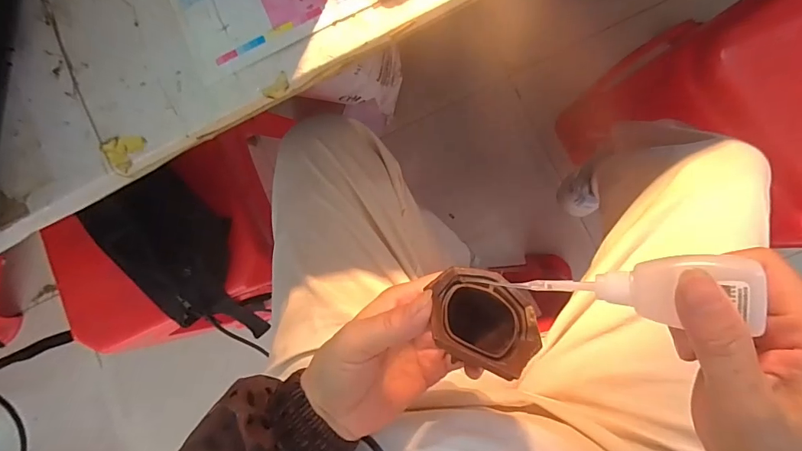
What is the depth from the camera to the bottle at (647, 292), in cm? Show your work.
Opposite edges: (493, 283), (767, 315)
Physical span across the line of sight ≈ 13.4 cm
Span in the image = √((767 − 493)² + (315 − 283)²) = 276 px
Focal length ≈ 430 px
Depth = focal length × physical span ÷ span in the image = 430 × 13.4 ÷ 276 = 20.9 cm
